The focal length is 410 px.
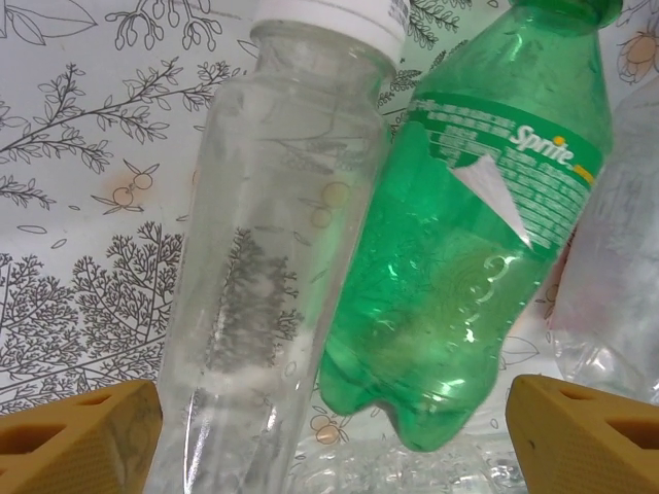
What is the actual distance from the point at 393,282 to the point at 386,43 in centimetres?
8.6

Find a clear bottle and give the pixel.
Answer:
(256, 257)

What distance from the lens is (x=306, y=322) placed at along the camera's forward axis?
0.547ft

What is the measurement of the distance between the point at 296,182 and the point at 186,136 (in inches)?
1.65

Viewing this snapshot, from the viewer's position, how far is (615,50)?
16.2 centimetres

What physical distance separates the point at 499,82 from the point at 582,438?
83 mm

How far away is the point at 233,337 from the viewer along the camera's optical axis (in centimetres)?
16.3

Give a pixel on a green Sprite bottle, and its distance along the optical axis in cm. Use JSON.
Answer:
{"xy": [463, 257], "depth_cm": 10.7}

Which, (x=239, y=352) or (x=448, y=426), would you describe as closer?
(x=448, y=426)

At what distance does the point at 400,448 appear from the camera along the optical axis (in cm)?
18.8

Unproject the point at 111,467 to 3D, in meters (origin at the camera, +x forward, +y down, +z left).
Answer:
(0.076, 0.042, 0.040)

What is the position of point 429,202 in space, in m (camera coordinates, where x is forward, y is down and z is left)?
(0.109, -0.012, -0.028)

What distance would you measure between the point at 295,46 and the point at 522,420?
0.132 m

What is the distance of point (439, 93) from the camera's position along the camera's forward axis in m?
0.112

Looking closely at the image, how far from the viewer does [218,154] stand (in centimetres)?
14.6

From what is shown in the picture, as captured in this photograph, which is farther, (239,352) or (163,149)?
(239,352)

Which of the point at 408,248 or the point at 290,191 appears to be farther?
the point at 290,191

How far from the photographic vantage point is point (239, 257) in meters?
0.156

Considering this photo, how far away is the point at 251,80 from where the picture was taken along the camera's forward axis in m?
0.142
